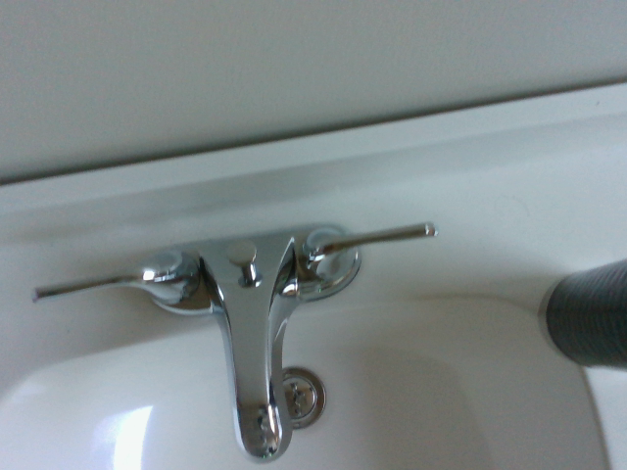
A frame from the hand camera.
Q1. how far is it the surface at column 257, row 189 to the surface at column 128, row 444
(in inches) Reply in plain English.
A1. From the surface at column 257, row 189 to the surface at column 128, row 444 it is 7.3 inches.

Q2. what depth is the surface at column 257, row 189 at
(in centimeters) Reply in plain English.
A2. Relative to the camera, the surface at column 257, row 189 sits at a depth of 40.4 centimeters.

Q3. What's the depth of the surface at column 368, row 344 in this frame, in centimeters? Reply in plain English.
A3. From where the picture was taken, the surface at column 368, row 344 is about 39.1 centimeters away.

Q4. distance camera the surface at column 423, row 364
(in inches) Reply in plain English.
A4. From the lens, the surface at column 423, row 364 is about 15.3 inches away.

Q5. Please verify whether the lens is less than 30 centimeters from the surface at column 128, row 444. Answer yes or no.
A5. no

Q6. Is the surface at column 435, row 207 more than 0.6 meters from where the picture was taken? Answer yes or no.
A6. no

